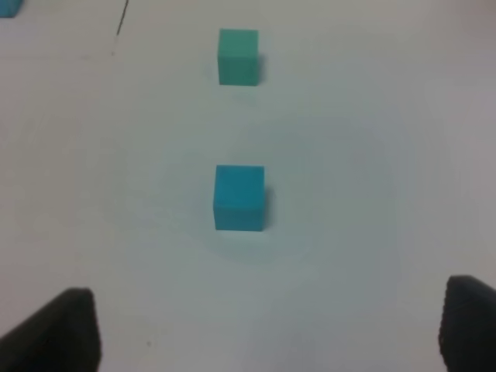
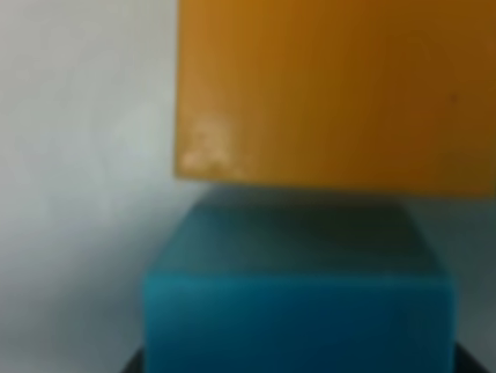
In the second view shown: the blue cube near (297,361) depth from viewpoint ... 9.4 cm
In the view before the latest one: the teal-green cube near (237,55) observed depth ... 47.4 cm
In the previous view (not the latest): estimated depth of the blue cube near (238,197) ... 37.4 cm
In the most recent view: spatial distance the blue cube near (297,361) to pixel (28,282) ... 6.1 cm
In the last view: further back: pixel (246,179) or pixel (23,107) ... Pixel (23,107)
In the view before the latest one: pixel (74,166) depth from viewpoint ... 43.8 cm
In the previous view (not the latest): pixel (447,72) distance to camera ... 52.6 cm
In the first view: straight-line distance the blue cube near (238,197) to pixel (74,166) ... 16.8 cm
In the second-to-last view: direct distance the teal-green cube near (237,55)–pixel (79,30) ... 20.5 cm
